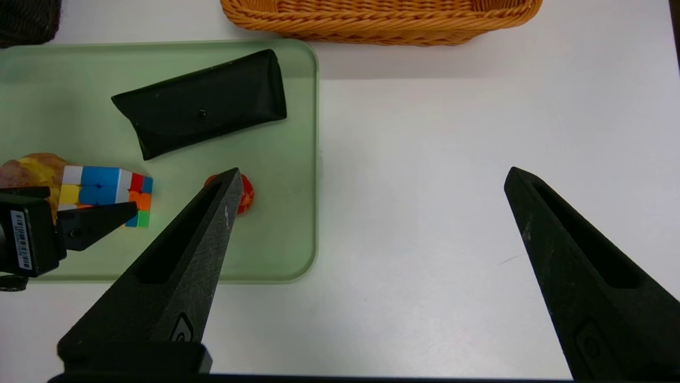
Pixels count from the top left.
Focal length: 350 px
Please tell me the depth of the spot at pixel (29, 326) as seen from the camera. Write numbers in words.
thirty-six centimetres

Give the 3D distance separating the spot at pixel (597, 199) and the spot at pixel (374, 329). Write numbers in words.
twenty-seven centimetres

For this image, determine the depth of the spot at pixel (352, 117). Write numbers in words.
thirty-nine centimetres

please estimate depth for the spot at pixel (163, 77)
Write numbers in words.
forty centimetres

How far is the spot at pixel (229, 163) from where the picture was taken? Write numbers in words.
thirty-eight centimetres

